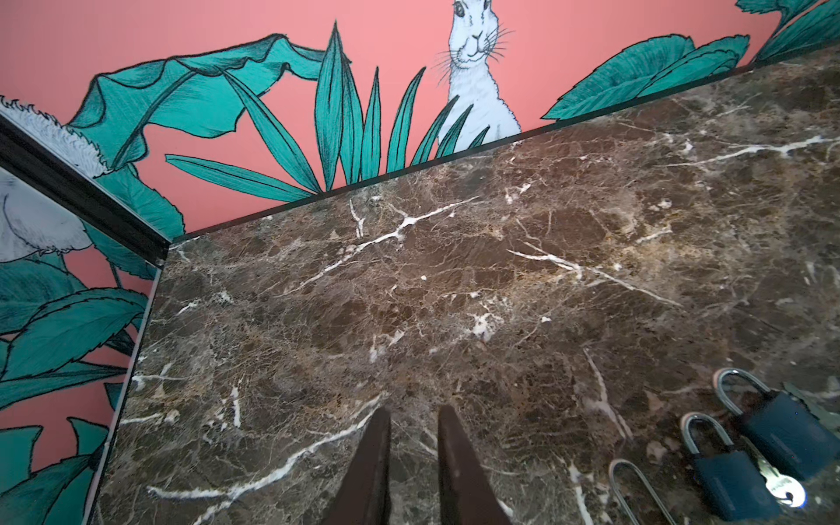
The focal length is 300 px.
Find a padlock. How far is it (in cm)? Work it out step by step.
Location: (739, 498)
Endpoints: (699, 483), (748, 455)
Size in the image = sqrt((748 - 699)^2 + (483 - 455)^2) = 56 px
Actual size: about 4.0 cm
Distance = focal length * actual size / size in the image = 300 * 4.0 / 56 = 21.4 cm
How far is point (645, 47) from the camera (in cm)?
43.4
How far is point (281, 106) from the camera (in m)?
0.38
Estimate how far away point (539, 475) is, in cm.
23.8
